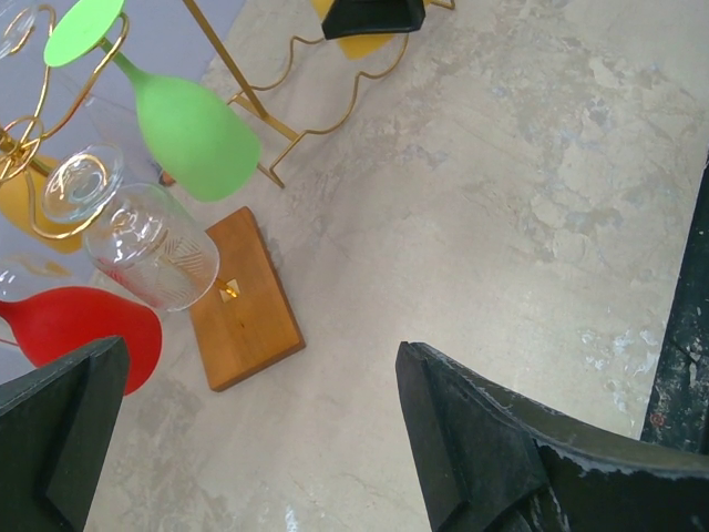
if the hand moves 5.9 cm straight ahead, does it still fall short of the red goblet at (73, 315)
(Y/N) Y
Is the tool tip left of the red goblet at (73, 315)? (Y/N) N
